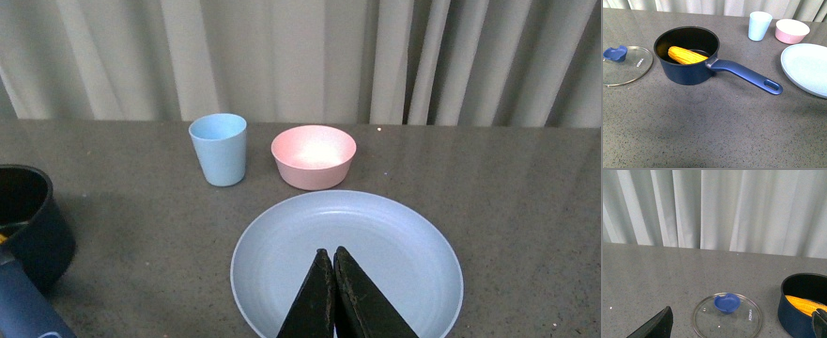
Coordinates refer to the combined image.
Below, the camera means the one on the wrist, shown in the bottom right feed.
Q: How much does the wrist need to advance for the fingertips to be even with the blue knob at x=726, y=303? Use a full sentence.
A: The axial distance from the jaws to the blue knob at x=726, y=303 is 23.8 cm.
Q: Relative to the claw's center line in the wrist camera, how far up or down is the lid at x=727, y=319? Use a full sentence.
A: The gripper's vertical error to the lid at x=727, y=319, expressed in its own frame, is 22.9 cm down.
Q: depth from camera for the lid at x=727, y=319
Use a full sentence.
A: Relative to the camera, the lid at x=727, y=319 sits at a depth of 42.2 cm.
